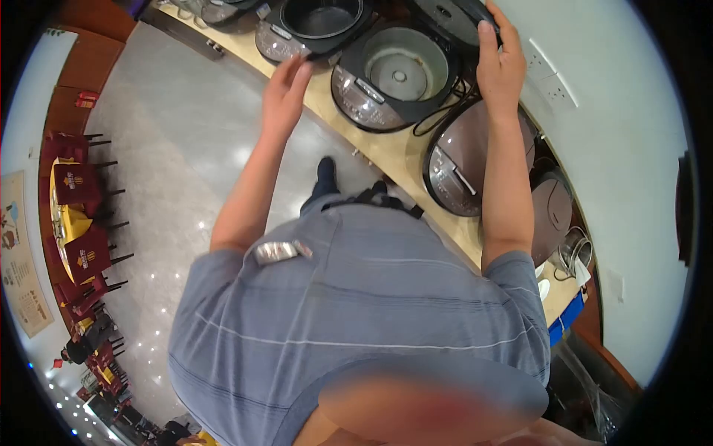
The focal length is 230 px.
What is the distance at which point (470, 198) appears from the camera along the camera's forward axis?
1.416 feet

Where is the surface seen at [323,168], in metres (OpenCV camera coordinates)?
(-0.130, -0.248, 1.355)

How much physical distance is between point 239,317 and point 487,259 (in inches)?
14.76

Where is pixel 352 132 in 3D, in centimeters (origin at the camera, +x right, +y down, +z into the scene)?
(2.0, -20.8, 59.6)

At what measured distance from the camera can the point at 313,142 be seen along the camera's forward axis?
1375 millimetres

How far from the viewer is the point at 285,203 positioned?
1.384 meters

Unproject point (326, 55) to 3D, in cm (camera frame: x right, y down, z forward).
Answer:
(-4.2, -35.7, 44.0)

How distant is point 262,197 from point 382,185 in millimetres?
1065

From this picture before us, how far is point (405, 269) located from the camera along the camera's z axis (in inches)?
9.85

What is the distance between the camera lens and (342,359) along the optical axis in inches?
6.13

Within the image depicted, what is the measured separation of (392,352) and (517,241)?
26.9cm

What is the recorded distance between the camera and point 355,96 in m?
0.414

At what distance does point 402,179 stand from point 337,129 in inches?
8.81

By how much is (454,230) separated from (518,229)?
13.71 inches

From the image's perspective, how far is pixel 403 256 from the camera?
27.0 cm

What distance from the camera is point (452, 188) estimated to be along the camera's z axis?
43.0cm

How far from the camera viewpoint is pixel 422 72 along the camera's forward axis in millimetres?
502
